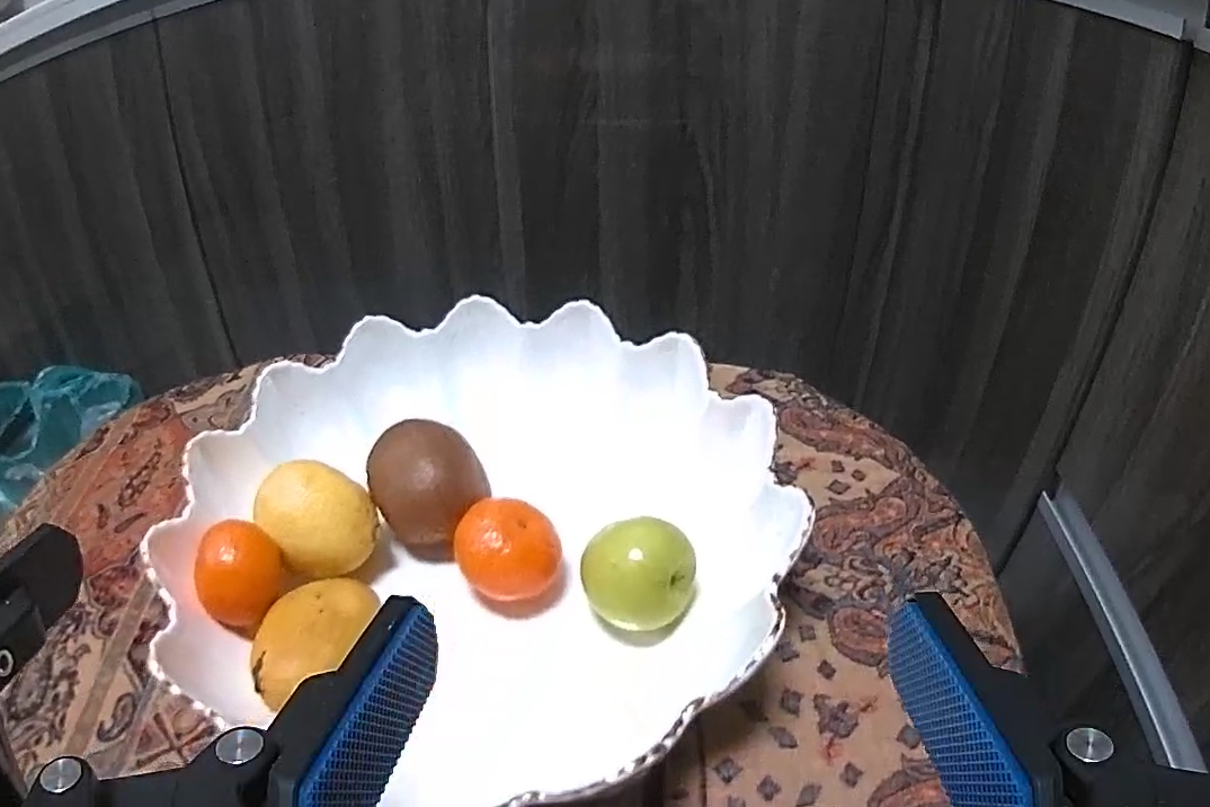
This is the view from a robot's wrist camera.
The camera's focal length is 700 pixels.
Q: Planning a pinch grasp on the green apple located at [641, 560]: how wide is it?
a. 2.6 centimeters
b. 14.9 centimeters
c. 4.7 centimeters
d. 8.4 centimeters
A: c
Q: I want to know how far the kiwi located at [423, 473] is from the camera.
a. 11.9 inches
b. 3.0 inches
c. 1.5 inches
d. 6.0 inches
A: a
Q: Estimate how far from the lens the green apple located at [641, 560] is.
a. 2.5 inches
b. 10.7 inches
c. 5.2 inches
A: b
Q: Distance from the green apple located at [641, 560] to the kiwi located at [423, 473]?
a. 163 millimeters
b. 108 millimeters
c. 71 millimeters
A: b
